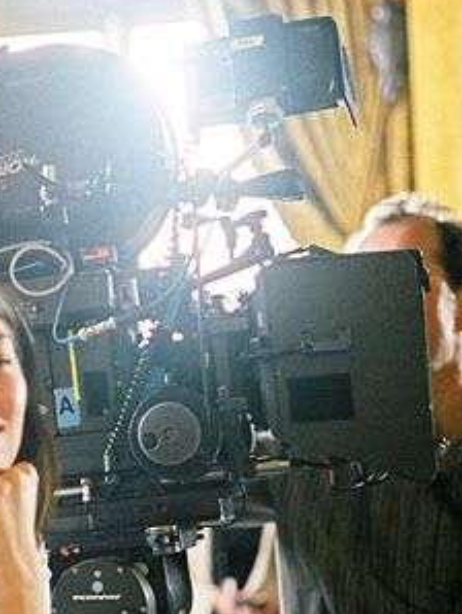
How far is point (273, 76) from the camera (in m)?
1.577
